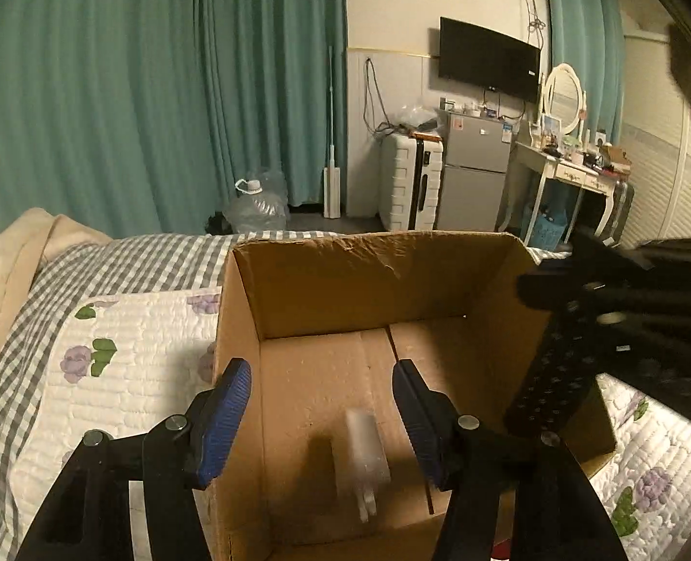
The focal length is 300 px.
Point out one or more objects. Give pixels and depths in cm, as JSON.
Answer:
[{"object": "cardboard box", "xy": [370, 287], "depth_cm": 21.7}, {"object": "curtains", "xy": [162, 92], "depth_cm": 106.7}]

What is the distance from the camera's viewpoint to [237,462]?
11.7 cm

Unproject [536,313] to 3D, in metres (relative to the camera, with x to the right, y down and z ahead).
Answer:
(0.147, 0.024, 0.194)

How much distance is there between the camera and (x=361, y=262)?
0.645ft

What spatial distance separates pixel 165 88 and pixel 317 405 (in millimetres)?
1644

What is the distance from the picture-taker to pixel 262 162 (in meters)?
1.872

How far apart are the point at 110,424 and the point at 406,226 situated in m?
1.637

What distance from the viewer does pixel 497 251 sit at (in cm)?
21.5

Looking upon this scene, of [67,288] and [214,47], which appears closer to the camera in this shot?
[67,288]

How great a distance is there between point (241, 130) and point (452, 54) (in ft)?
4.771

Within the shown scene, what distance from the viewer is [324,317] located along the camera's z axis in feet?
0.767

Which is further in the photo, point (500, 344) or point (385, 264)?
point (500, 344)

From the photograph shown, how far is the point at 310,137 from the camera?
70.86 inches

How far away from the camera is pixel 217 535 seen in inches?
2.70

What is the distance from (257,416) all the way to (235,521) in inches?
3.81

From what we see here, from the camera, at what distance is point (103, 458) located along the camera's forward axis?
47mm

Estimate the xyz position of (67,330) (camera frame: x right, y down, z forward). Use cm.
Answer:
(-29.9, 5.3, 21.4)
